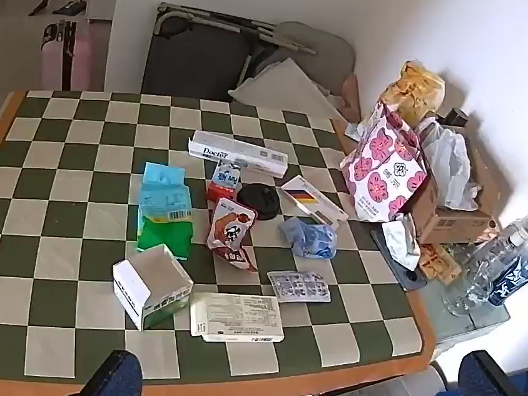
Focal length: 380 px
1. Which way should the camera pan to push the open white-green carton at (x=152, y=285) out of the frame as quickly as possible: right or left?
right
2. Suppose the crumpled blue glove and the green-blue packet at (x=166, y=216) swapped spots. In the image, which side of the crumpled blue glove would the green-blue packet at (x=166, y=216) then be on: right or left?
right
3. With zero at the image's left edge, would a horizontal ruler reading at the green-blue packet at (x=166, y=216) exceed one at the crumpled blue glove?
no
